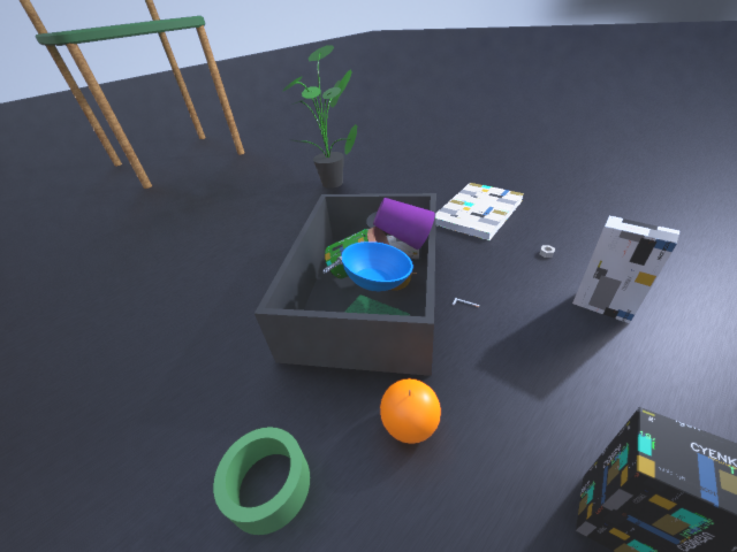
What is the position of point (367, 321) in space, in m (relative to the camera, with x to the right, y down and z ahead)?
(-0.001, 0.063, 0.472)

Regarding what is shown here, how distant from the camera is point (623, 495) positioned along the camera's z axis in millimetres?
291

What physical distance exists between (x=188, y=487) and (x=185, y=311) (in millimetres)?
357

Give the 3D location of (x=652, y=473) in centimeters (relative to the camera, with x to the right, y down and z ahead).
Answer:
(22.0, 15.3, 26.3)

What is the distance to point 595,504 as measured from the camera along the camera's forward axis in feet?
1.09

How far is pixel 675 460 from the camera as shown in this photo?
10.56 inches

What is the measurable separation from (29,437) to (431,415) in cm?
59.7

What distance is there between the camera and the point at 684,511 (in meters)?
0.26

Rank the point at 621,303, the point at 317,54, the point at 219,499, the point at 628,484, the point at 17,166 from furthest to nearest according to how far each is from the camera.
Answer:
the point at 17,166, the point at 317,54, the point at 621,303, the point at 219,499, the point at 628,484

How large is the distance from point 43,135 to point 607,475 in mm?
2889

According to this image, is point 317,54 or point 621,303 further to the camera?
point 317,54

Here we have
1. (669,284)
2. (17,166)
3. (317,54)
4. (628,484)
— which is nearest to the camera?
(628,484)

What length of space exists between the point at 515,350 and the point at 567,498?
211 mm

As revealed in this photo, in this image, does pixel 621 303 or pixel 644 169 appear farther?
pixel 644 169

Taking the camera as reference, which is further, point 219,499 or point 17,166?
point 17,166

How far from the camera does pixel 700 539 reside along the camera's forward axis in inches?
10.75

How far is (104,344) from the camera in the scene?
64.5 centimetres

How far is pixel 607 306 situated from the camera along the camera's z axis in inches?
22.85

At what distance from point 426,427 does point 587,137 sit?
1.28 meters

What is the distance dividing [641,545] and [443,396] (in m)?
0.25

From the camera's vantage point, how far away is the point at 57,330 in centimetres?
68.6

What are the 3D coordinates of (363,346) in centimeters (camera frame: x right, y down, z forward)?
(-0.8, 10.6, 51.0)

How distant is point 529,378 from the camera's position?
1.678 feet
